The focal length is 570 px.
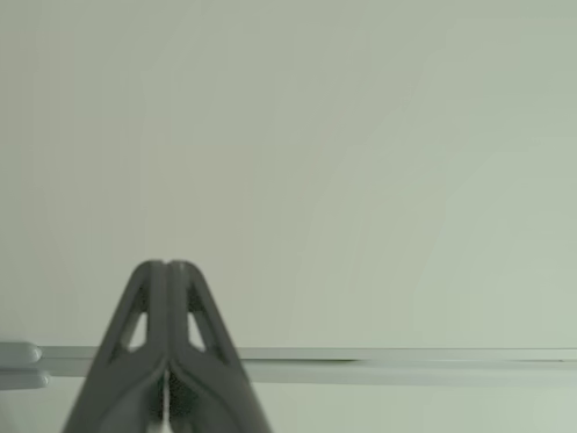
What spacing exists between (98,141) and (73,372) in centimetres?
42.2

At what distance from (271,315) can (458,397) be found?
33.1cm

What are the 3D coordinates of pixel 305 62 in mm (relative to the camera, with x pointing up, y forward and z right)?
(152, 586, 16)

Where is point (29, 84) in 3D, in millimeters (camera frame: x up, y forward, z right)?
(141, 556, -265)

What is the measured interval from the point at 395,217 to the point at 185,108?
0.926 feet

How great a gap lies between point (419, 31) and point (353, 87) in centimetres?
7.6

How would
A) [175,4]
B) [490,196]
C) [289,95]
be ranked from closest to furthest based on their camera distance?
1. [175,4]
2. [289,95]
3. [490,196]

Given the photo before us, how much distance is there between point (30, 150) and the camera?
600mm

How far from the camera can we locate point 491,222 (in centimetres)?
73.3

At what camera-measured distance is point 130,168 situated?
632 millimetres

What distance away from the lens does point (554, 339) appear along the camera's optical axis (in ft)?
2.879

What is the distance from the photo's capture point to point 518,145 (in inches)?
26.43

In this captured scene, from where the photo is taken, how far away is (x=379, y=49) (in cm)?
58.7

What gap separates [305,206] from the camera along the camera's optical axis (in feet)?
2.275

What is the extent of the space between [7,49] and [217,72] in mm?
214

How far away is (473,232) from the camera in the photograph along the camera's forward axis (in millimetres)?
742

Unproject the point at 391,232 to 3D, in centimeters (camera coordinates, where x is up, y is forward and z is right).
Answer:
(-2.0, 73.1, 12.1)

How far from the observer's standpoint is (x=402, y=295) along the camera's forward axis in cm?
79.9

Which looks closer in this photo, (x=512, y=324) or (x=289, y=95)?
(x=289, y=95)

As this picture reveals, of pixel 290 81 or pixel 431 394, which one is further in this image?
pixel 431 394

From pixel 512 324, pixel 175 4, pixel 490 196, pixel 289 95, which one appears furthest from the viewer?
pixel 512 324

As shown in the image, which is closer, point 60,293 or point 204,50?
point 204,50

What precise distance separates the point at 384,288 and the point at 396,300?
29 millimetres
